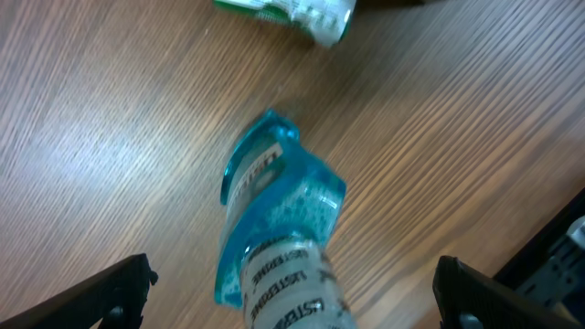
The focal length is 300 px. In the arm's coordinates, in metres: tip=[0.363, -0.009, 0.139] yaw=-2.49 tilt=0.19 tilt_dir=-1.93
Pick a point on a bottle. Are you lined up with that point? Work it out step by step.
Bottle: at (283, 191)
Where the gripper would land: (289, 270)
Error right in the image: about 0.001 m
Error up in the image: about 0.017 m
Image right, in the arm's axes = (cos(yaw), sin(yaw)) = (cos(-2.49), sin(-2.49)) = (-0.795, -0.606)
Image up, in the arm's axes = (-sin(yaw), cos(yaw)) = (0.606, -0.795)
Move = error right * image right + error up * image up = 0.001 * (-0.795, -0.606) + 0.017 * (0.606, -0.795) = (0.010, -0.014) m
New position = tip + move = (0.363, -0.009) + (0.010, -0.014) = (0.373, -0.023) m
Length of the move = sqrt(0.010^2 + (-0.014)^2) = 0.017 m
Lined up (within 0.02 m)? 0.017 < 0.02, so yes
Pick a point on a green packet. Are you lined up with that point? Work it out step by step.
Green packet: at (322, 16)
Where the gripper would land: (289, 270)
Error right in the image: about 0.038 m
Error up in the image: about 0.088 m
Image right, in the arm's axes = (cos(yaw), sin(yaw)) = (cos(-2.49), sin(-2.49)) = (-0.795, -0.606)
Image up, in the arm's axes = (-sin(yaw), cos(yaw)) = (0.606, -0.795)
Move = error right * image right + error up * image up = 0.038 * (-0.795, -0.606) + 0.088 * (0.606, -0.795) = (0.023, -0.093) m
New position = tip + move = (0.363, -0.009) + (0.023, -0.093) = (0.386, -0.102) m
Length of the move = sqrt(0.023^2 + (-0.093)^2) = 0.096 m
Lined up (within 0.02 m)? 0.096 >= 0.02, so no
